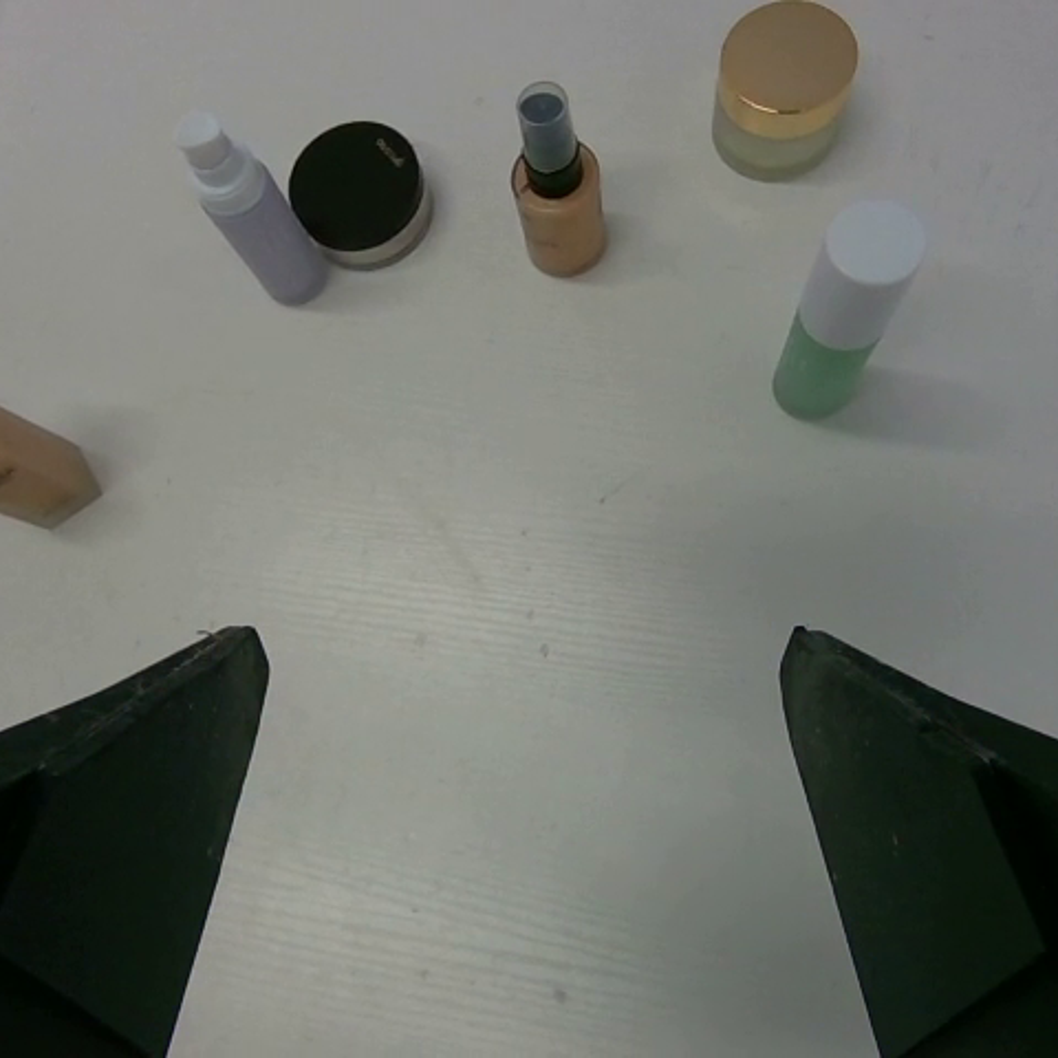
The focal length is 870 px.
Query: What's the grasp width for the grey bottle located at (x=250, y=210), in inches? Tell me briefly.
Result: Something like 1.2 inches.
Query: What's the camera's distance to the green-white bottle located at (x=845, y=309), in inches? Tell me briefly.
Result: 10.7 inches, roughly.
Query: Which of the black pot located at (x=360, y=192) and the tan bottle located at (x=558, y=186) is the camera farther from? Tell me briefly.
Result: My answer is the black pot.
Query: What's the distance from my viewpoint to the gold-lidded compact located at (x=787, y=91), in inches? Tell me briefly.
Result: Close to 13.8 inches.
